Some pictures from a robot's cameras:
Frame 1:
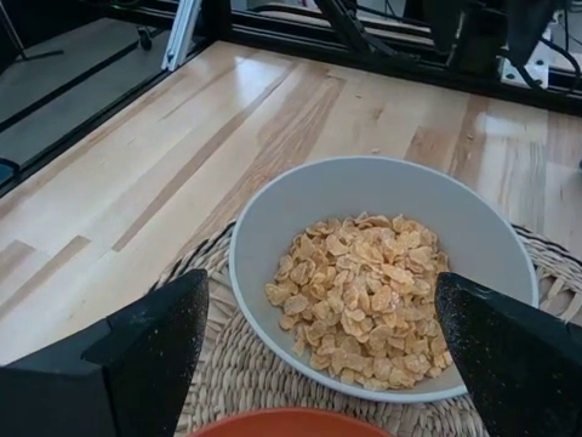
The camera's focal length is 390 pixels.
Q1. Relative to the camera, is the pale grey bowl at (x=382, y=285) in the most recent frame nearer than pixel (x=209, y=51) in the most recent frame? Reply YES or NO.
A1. YES

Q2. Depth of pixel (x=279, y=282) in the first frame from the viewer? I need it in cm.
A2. 27.5

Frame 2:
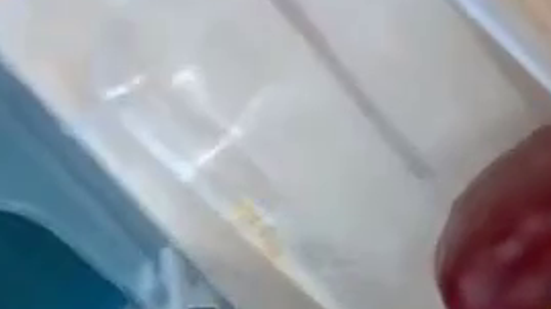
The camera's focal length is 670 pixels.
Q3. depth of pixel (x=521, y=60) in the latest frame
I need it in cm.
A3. 19.3

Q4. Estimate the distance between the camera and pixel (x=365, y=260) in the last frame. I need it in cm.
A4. 23.8

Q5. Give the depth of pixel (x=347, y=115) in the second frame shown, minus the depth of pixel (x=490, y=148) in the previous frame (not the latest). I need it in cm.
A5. -20.0

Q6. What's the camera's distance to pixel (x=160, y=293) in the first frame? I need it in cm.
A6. 8.8

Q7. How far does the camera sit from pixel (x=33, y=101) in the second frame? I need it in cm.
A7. 27.9

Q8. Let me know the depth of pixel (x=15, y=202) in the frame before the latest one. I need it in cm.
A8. 35.8

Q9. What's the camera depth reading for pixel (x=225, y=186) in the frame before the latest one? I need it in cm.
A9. 37.7

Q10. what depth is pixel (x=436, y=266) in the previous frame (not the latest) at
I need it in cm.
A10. 27.4

